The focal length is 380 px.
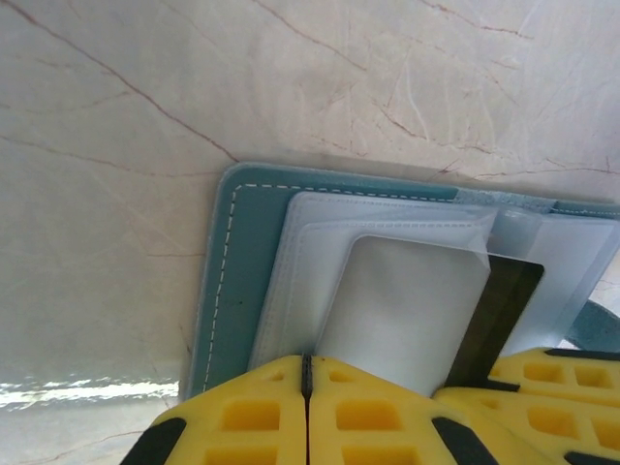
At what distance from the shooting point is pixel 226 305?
82 millimetres

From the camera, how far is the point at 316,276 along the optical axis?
85mm

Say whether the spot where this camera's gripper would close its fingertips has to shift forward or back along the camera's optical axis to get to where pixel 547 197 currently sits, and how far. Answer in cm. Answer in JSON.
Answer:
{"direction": "forward", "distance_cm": 2.6}

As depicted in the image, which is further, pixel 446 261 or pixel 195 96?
pixel 446 261

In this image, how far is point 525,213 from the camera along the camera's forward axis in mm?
114

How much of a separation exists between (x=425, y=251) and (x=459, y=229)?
1.2cm

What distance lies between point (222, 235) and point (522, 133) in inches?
3.24

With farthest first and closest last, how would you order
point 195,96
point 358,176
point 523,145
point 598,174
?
point 598,174 → point 523,145 → point 358,176 → point 195,96

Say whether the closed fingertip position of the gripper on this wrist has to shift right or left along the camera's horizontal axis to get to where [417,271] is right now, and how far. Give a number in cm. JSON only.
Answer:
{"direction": "right", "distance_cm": 2.7}

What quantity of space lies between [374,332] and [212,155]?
61 mm

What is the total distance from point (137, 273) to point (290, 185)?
0.033 metres

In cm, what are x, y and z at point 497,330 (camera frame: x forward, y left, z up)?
(10.8, -5.5, -2.8)

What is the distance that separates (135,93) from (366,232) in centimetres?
5.3

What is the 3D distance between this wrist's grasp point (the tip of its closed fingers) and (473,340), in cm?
4.9

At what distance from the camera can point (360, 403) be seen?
69 mm

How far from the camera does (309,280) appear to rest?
0.280ft

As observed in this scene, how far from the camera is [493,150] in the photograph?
3.85 inches

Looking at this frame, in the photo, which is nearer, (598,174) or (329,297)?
(329,297)

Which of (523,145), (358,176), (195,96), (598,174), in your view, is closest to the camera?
(195,96)

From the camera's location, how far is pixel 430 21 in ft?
0.239

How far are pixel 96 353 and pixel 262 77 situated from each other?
0.203 ft

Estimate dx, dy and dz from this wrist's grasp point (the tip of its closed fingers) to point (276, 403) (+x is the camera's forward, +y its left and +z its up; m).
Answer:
(-0.025, 0.006, 0.005)

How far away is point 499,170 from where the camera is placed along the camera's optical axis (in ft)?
0.337

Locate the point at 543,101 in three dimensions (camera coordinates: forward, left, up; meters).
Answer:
(0.097, -0.062, 0.034)

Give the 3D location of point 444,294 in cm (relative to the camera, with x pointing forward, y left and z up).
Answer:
(10.0, -3.7, -1.6)

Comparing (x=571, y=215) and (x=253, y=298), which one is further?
(x=571, y=215)

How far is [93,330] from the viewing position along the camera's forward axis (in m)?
0.073
